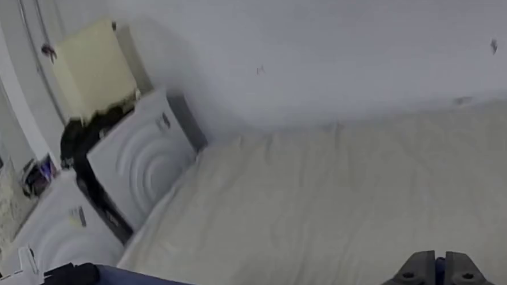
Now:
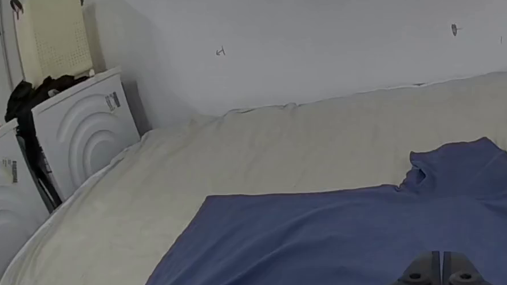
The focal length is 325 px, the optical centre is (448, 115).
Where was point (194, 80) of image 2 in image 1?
[240, 95]
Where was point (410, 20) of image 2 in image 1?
[448, 38]
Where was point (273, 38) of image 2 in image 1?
[311, 57]
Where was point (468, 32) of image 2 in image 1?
out of view
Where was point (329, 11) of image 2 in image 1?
[364, 30]
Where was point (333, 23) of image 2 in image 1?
[370, 42]
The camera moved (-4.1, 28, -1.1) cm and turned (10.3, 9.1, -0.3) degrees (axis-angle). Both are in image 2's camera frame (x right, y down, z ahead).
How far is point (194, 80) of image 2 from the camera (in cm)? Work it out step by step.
In image 1: (240, 95)
Lens distortion: too large to triangulate
Estimated depth ≈ 116.1 cm
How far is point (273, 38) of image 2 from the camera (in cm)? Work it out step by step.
In image 1: (311, 57)
Lens distortion: too large to triangulate
Estimated depth ≈ 113.3 cm
